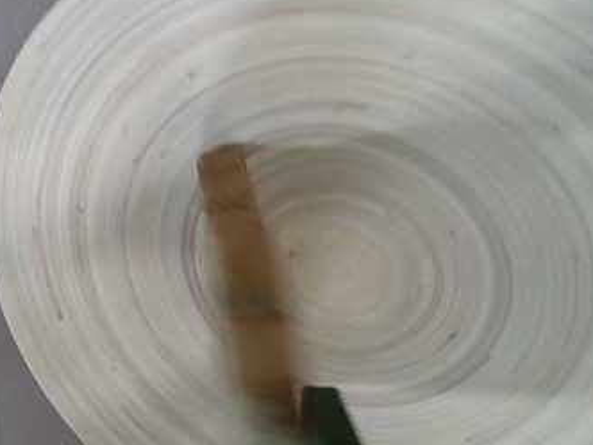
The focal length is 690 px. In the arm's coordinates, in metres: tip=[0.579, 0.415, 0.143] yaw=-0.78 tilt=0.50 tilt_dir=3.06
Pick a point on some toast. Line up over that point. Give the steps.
Toast: at (243, 258)
Where the gripper would land: (225, 287)
Gap right in the picture ≈ 0.003 m
Gap up in the picture ≈ 0.006 m
Picture right, in the arm's axes = (cos(yaw), sin(yaw)) = (cos(-0.78), sin(-0.78)) = (0.711, -0.703)
Picture up, in the arm's axes = (-sin(yaw), cos(yaw)) = (0.703, 0.711)
Move = gap right * picture right + gap up * picture up = 0.003 * (0.711, -0.703) + 0.006 * (0.703, 0.711) = (0.006, 0.002) m
New position = tip + move = (0.579, 0.415) + (0.006, 0.002) = (0.585, 0.417) m
Length of the move = sqrt(0.006^2 + 0.002^2) = 0.006 m
Lined up to begin with (within 0.02 m)? 0.006 < 0.02, so yes
